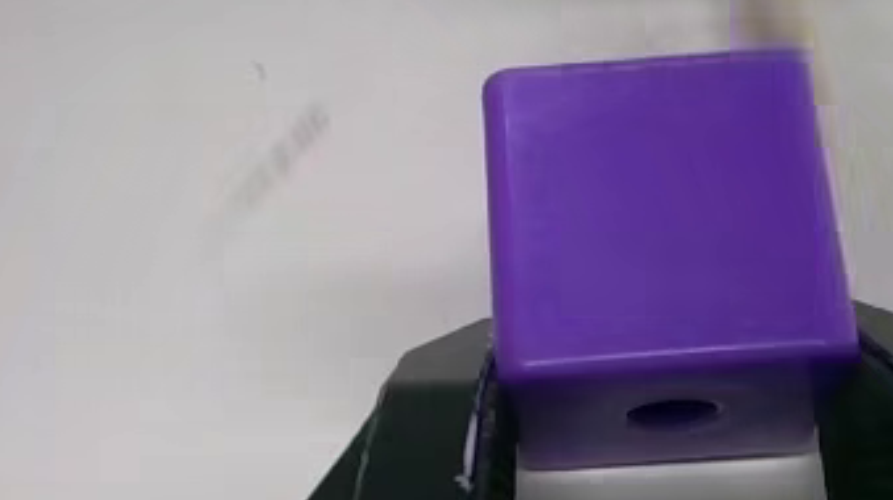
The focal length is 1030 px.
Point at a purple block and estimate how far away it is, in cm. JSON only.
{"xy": [662, 251], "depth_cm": 8.1}
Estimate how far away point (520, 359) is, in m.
0.08
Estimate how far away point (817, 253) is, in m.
0.08
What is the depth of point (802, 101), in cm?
8.6
